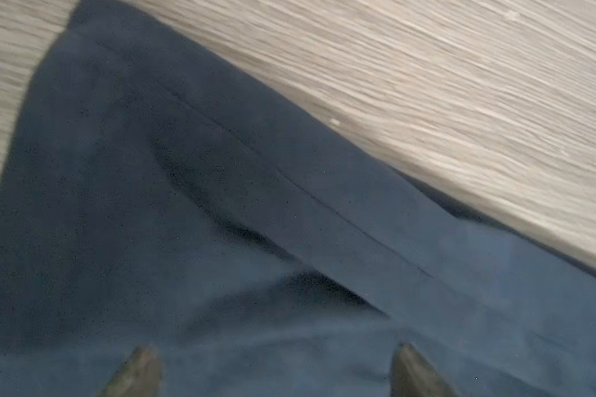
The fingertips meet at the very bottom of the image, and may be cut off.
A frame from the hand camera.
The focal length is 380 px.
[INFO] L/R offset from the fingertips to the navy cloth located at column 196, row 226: Left 25 mm.
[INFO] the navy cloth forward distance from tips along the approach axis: 58 mm.
